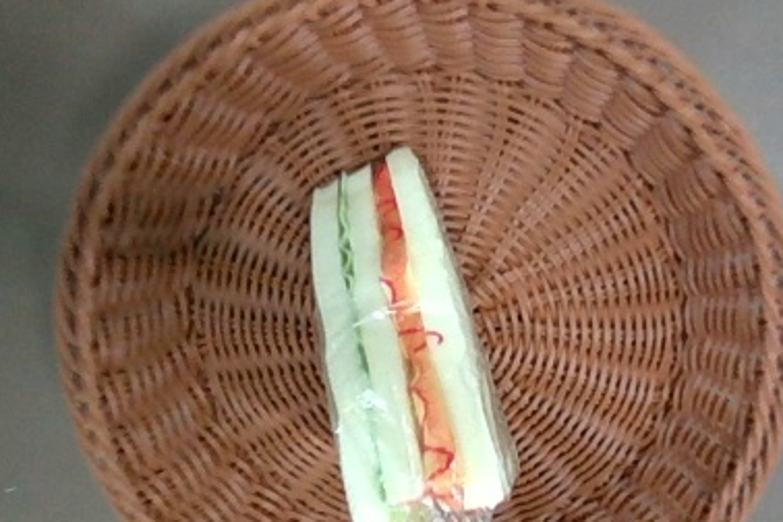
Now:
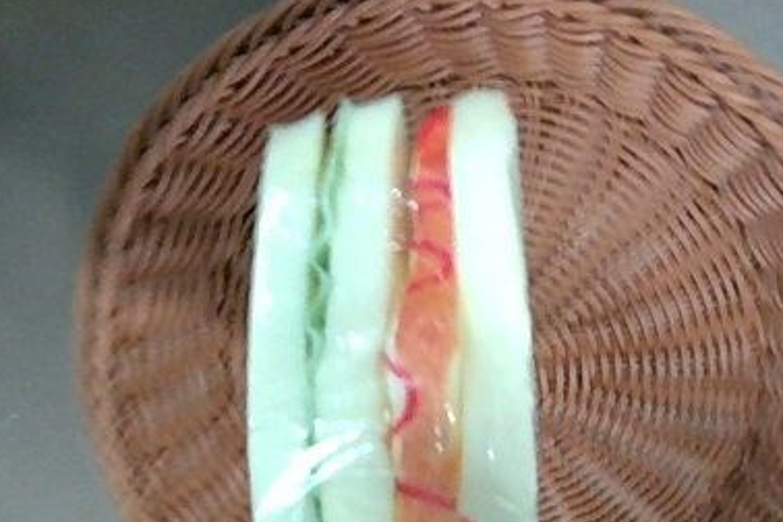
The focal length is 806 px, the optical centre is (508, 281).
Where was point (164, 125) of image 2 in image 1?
[110, 165]
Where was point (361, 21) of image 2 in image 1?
[262, 40]
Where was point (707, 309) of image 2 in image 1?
[616, 233]
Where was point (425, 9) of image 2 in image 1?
[315, 18]
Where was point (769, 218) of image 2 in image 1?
[644, 138]
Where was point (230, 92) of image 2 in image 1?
[162, 125]
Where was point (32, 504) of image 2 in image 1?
out of view
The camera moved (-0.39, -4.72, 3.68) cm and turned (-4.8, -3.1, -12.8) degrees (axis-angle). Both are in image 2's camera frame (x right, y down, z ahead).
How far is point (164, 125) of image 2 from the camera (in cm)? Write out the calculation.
Same point in image 1: (110, 165)
Lens distortion: small
Corrected for the turn = (110, 165) rotated by (4.8, 3.1, 12.8) degrees = (198, 18)
Parallax in y = 18 − 125 = -107 px
Pixels from centre = 18 − 281 = -263 px
Depth = (focal length × move down − pixels from centre × move ahead) / parallax = (806 × (-4.72) − (-263) × 3.68) / (-107) = (-3804.32 − (-967.84)) / (-107) = -2836.48 / (-107) = 26.5 cm
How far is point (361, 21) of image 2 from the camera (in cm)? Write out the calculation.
Same point in image 1: (262, 40)
Lens distortion: small
Corrected for the turn = (262, 40) rotated by (4.8, 3.1, 12.8) degrees = (369, -77)
Parallax in y = -77 − 21 = -98 px
Pixels from centre = -77 − 281 = -358 px
Depth = (focal length × move down − pixels from centre × move ahead) / parallax = (806 × (-4.72) − (-358) × 3.68) / (-98) = (-3804.32 − (-1317.44)) / (-98) = -2486.88 / (-98) = 25.4 cm
